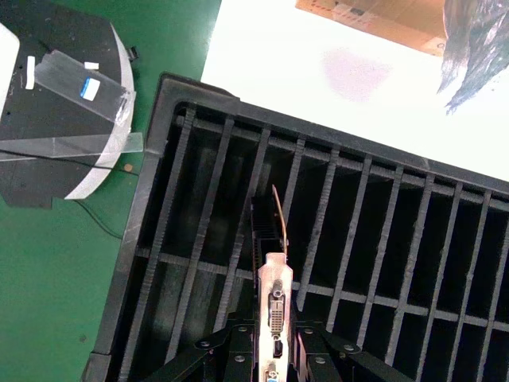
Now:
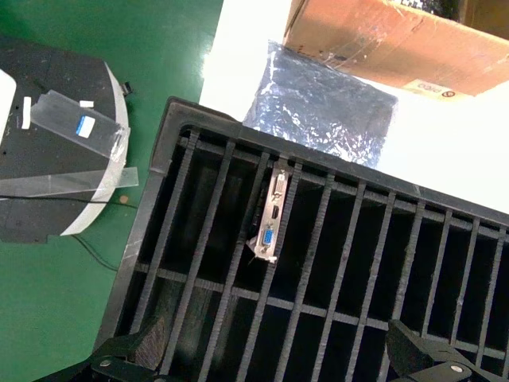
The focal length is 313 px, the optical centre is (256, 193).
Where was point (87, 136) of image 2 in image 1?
[91, 99]
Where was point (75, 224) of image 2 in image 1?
[80, 188]
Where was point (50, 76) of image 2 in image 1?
[54, 35]
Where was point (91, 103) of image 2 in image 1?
[96, 65]
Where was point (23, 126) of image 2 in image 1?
[27, 87]
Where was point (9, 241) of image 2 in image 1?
[15, 205]
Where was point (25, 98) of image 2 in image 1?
[29, 57]
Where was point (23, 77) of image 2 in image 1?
[27, 35]
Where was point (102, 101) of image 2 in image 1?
[108, 63]
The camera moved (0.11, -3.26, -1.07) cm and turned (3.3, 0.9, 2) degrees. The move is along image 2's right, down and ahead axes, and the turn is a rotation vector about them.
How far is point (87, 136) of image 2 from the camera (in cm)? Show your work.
In image 1: (91, 99)
Lens distortion: small
With the camera's turn undone = (91, 99) rotated by (-3.3, -0.9, -2) degrees = (84, 123)
Parallax in y = 123 - 136 = -13 px
Pixels from centre = 123 - 193 = -70 px
Depth = (focal length * move down - pixels from centre * move ahead) / parallax = (313 * (-3.26) - (-70) * (-1.07)) / (-13) = (-1020.38 - 74.9) / (-13) = -1095.28 / (-13) = 84.3 cm
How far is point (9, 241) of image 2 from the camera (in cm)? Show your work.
In image 1: (15, 205)
Lens distortion: small
With the camera's turn undone = (15, 205) rotated by (-3.3, -0.9, -2) degrees = (7, 232)
Parallax in y = 232 - 241 = -9 px, too small to triangulate
Depth by eye ~ 100.5 cm
